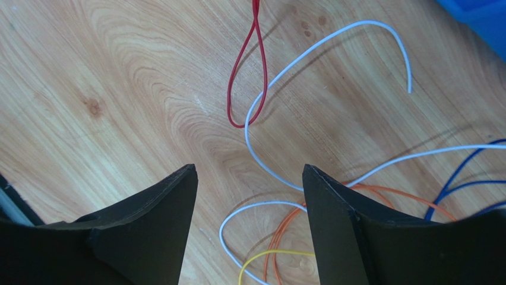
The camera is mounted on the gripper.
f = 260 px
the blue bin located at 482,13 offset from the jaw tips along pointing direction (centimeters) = 3.4
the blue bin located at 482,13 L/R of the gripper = right
